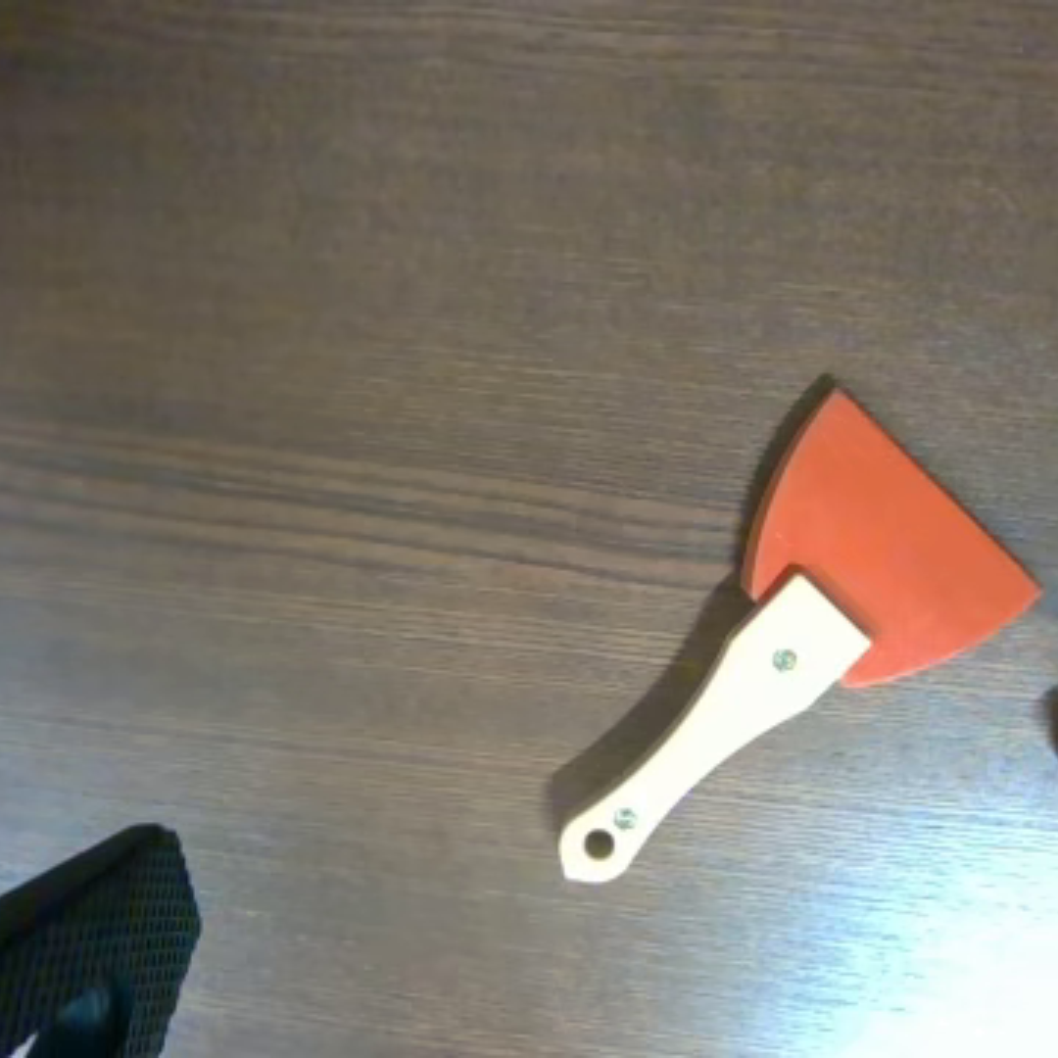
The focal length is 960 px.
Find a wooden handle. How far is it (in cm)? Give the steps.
Position in the image: (794, 648)
Endpoints: (566, 875), (834, 606)
Size in the image = sqrt((834 - 566)**2 + (875 - 606)**2) = 380 px
True size ~ 12.8 cm
Distance = focal length * true size / size in the image = 960 * 12.8 / 380 = 32.3 cm
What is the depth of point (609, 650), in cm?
33.1
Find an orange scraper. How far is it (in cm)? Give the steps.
Position in the image: (886, 583)
Endpoints: (564, 865), (940, 488)
Size in the image = sqrt((940 - 564)**2 + (865 - 488)**2) = 532 px
True size ~ 17.8 cm
Distance = focal length * true size / size in the image = 960 * 17.8 / 532 = 32.1 cm
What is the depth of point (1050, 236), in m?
0.32
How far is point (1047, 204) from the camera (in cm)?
31.6
